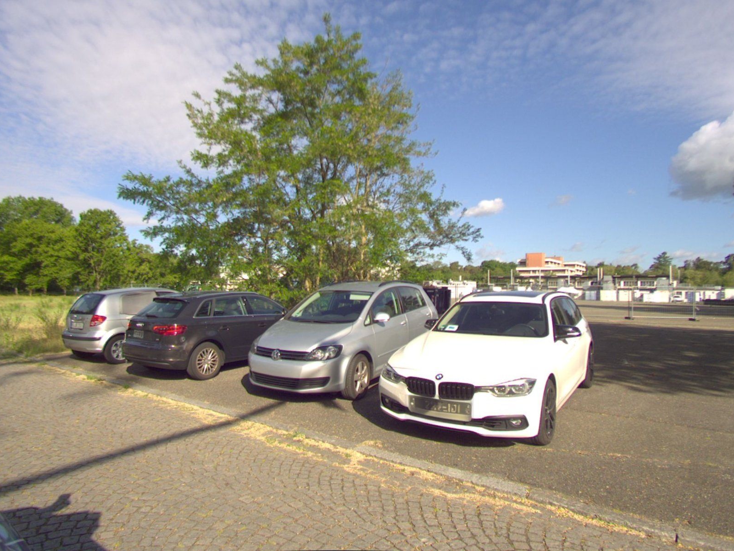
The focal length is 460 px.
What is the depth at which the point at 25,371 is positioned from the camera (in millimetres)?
8276

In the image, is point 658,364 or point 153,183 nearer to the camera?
point 658,364

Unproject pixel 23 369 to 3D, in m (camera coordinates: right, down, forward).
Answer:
(-6.61, 1.76, 8.43)

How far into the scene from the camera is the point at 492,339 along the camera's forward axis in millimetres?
5225

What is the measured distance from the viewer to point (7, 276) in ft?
202

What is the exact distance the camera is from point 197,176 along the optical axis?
1586cm

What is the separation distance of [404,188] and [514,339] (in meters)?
14.0

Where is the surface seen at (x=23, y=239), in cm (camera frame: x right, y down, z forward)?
(-4973, -508, 6343)

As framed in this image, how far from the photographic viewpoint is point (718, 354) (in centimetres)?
1001

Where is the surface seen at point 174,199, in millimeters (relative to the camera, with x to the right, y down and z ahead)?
(-5884, -2276, 13640)

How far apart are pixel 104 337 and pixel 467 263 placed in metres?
12.5

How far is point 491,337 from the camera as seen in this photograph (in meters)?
5.28

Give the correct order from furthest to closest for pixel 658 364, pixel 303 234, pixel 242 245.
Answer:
1. pixel 242 245
2. pixel 303 234
3. pixel 658 364

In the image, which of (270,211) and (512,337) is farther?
(270,211)

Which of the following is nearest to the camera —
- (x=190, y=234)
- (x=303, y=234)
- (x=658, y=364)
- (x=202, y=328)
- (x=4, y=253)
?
(x=202, y=328)

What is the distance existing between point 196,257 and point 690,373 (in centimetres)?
1278

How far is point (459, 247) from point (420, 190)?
3.80 m

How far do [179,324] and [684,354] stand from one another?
994cm

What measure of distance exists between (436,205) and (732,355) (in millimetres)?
11310

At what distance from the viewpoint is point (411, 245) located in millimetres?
22035

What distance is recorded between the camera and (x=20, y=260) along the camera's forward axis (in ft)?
206

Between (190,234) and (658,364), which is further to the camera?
(190,234)

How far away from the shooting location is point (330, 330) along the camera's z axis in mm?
6345
